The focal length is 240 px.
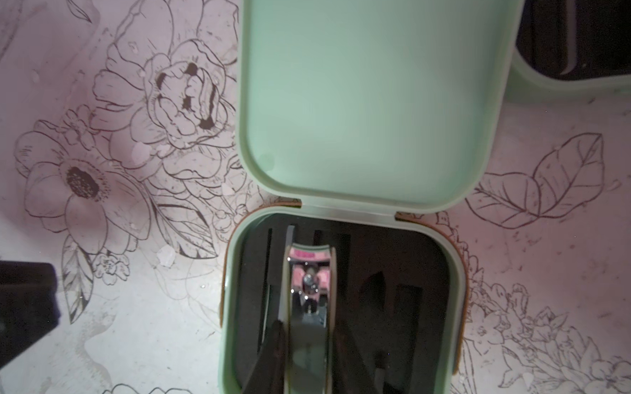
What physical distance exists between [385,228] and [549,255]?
8.2 cm

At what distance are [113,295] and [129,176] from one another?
68 mm

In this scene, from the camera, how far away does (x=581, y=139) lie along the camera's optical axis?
4.56 inches

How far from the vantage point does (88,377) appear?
145 mm

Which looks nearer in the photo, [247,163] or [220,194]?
[247,163]

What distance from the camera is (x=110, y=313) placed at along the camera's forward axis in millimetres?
141

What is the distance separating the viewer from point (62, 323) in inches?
5.68

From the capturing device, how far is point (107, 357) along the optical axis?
143 millimetres

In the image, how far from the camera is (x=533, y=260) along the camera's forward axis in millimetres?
120

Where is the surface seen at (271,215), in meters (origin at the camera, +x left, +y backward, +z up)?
(0.022, -0.115, -0.008)

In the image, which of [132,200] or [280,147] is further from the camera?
[132,200]

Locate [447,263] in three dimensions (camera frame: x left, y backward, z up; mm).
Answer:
(-59, -110, -28)

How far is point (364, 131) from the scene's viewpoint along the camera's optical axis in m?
0.106

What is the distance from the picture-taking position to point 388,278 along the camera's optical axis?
0.114 meters

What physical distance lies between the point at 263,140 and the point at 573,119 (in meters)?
0.145

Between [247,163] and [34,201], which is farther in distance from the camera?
[34,201]

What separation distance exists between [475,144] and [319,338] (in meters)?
0.095

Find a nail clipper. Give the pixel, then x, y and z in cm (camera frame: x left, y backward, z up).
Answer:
(308, 284), at (0.3, -8.5, -2.9)
